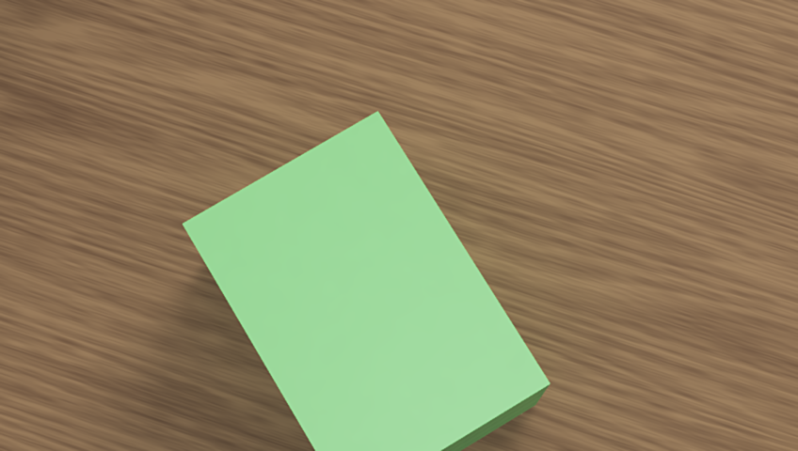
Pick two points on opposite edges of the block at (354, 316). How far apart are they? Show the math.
Real size: about 5.1 cm
Edges: (267, 368), (466, 252)
Size in the image = sqrt((466 - 267)^2 + (368 - 252)^2) = 230 px
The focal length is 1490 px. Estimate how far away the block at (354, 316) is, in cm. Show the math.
Distance from the camera = focal length * real size / size in the image = 1490 * 5.1 / 230 = 33.0 cm
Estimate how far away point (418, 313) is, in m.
0.330
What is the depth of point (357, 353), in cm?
32.8
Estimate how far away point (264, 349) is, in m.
0.328
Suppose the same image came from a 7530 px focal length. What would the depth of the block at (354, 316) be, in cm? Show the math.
Distance from the camera = focal length * real size / size in the image = 7530 * 5.1 / 230 = 167.0 cm
